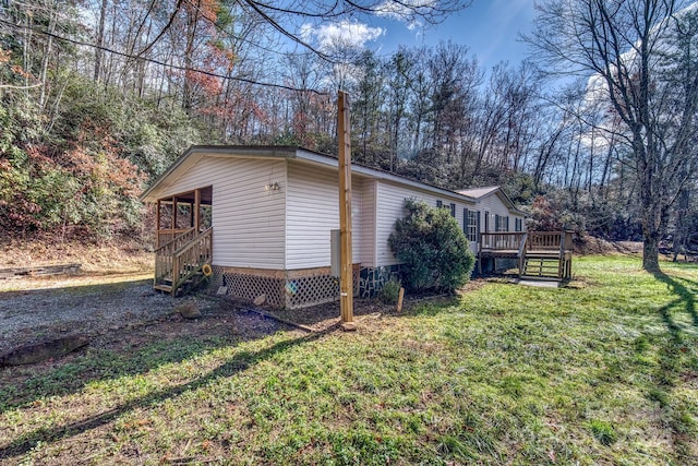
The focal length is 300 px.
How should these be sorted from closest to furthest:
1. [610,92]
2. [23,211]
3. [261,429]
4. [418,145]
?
[261,429] < [23,211] < [610,92] < [418,145]

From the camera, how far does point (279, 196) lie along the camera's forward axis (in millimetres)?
6531

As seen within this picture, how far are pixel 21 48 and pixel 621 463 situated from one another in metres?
18.6

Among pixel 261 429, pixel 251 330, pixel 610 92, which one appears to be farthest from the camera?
pixel 610 92

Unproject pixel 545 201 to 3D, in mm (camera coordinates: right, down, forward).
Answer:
(14973, -2406, 23141)

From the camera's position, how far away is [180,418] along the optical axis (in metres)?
2.68

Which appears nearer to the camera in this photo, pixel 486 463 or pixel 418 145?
pixel 486 463

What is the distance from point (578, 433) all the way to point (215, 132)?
69.7 feet

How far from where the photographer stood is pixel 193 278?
8.38 metres

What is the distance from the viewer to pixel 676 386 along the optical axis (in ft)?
10.7

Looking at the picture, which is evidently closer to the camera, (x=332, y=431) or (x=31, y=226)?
(x=332, y=431)

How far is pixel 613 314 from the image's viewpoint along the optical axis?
6031 mm

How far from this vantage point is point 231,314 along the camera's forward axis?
626 cm

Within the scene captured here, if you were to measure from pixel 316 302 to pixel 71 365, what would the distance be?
170 inches

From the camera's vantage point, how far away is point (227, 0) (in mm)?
3719

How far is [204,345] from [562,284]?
10289 millimetres

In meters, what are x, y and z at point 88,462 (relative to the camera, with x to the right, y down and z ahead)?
(-1.83, 1.61, 2.14)

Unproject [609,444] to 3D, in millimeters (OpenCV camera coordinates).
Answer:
(1987, 1616, 2324)

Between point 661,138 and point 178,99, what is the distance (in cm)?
2360

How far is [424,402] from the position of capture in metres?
2.88

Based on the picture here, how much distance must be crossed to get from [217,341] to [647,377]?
5563 mm

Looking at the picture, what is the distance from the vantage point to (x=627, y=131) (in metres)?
13.9

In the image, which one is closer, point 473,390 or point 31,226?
point 473,390
